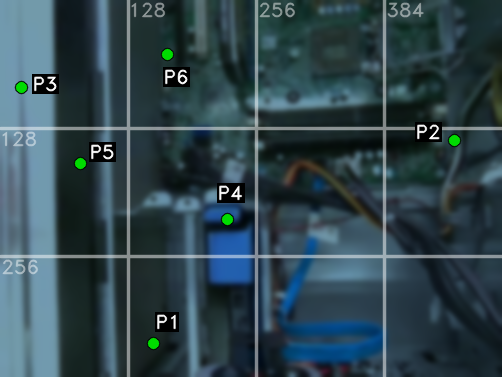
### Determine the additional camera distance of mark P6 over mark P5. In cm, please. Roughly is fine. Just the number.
17

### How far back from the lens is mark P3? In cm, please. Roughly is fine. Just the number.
38

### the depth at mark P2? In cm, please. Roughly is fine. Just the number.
32

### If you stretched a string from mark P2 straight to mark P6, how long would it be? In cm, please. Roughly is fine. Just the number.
26

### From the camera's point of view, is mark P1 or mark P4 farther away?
mark P1

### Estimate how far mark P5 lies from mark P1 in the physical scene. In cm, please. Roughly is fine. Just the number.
17

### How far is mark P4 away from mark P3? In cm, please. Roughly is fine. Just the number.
32

